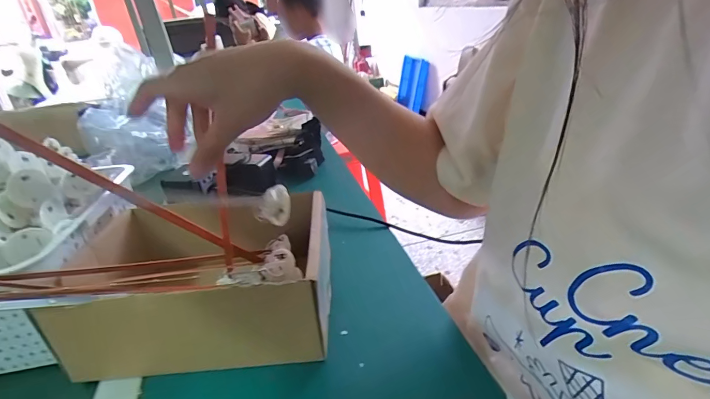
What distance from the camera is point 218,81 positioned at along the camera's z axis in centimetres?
26.3

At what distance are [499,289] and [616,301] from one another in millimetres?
97

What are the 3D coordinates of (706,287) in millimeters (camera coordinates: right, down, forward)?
(151, 38, 167)

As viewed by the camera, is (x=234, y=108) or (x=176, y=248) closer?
(x=234, y=108)

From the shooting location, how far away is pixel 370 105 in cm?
32.3

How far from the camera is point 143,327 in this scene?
0.330 m

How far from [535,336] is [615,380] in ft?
0.175

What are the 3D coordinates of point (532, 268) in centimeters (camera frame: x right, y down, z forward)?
(11.0, 4.3, 24.2)

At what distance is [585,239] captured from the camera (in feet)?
0.678

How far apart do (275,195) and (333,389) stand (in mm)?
186

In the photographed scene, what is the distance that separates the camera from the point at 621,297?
0.639ft

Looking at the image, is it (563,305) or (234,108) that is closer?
(563,305)

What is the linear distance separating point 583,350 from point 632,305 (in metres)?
0.041

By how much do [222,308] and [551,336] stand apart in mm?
245

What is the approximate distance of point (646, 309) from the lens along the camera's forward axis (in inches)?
7.28

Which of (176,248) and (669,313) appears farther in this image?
(176,248)

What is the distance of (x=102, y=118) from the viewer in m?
0.678

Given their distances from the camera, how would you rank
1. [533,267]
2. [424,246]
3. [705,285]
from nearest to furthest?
[705,285], [533,267], [424,246]

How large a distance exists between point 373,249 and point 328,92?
0.270 metres

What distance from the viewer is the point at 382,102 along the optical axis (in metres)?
0.326

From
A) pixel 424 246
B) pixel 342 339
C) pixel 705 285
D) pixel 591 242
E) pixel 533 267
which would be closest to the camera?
pixel 705 285

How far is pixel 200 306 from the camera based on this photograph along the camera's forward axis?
324 mm

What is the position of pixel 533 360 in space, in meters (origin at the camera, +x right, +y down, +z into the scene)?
(0.122, 0.110, 0.266)
